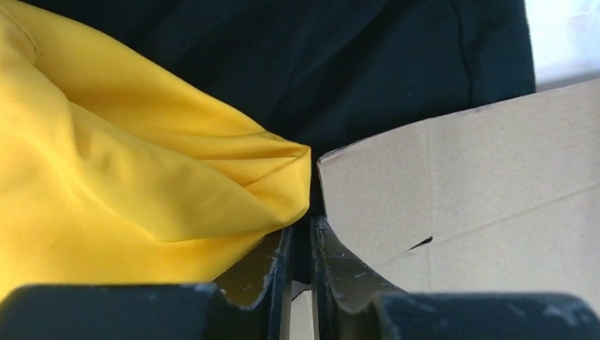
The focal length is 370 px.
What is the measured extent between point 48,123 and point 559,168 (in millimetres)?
231

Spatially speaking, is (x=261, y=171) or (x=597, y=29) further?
(x=597, y=29)

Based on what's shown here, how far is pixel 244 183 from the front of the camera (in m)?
0.112

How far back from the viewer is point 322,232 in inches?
4.95

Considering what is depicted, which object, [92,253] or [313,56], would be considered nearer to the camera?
[92,253]

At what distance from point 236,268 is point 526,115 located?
0.168 m

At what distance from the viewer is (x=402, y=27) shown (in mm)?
145

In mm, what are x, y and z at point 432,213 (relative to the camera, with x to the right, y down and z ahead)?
(64, 21, 177)

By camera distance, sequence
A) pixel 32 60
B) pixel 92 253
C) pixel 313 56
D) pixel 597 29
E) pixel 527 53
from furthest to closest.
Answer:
pixel 597 29 → pixel 527 53 → pixel 313 56 → pixel 92 253 → pixel 32 60

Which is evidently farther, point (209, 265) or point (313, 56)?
point (313, 56)

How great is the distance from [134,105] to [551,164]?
206 mm

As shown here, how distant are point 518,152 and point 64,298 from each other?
0.670ft

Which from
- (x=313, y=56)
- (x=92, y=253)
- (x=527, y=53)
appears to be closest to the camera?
(x=92, y=253)

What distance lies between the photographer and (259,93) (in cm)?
13.1

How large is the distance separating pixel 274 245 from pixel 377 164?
0.217ft

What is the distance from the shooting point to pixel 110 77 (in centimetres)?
10.2

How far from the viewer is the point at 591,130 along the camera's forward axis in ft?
0.660

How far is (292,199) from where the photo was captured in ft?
0.384

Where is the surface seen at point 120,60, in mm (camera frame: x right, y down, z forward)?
(-51, -31, 104)

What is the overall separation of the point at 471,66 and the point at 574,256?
5.67 inches

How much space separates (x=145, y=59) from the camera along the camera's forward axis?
108mm

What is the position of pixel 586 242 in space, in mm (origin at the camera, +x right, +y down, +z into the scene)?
(173, 44, 218)

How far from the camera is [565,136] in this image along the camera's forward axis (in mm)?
196
